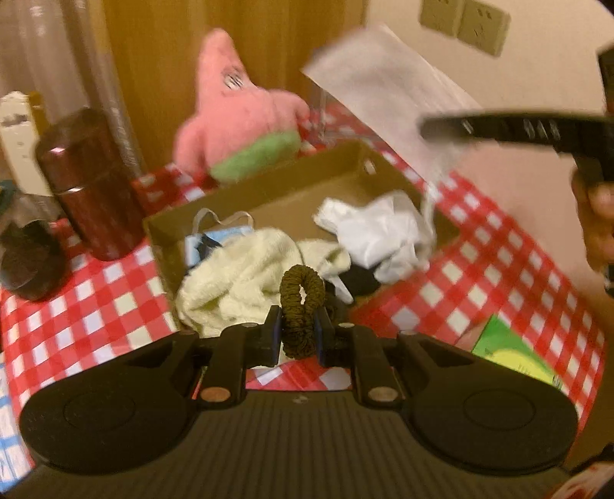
1. Need the camera-distance difference: the spot at pixel x=217, y=223 minus the spot at pixel x=337, y=397.
Looks like 32.4 centimeters.
2. Quick one: depth of the spot at pixel x=385, y=50?
Its depth is about 18.3 centimeters.
3. How distant is the spot at pixel x=385, y=50 from the spot at pixel x=407, y=119?
~6.2 centimeters
4. From where this photo was taken, how far away is the spot at pixel x=407, y=119?
Its depth is about 19.0 centimeters.
5. What distance separates the spot at pixel x=508, y=330 from the camera?
Looks like 22.3 centimeters.
6. Roughly how far is the spot at pixel x=304, y=159 from the spot at pixel x=337, y=397 in the actual scene?
It comes to 36.8 centimeters.
7. Between the spot at pixel x=460, y=303 and the spot at pixel x=508, y=330, how far is it?
They're about 10.8 centimeters apart.
8. distance from camera to the spot at pixel x=304, y=159?
Depth: 39.4 centimeters.
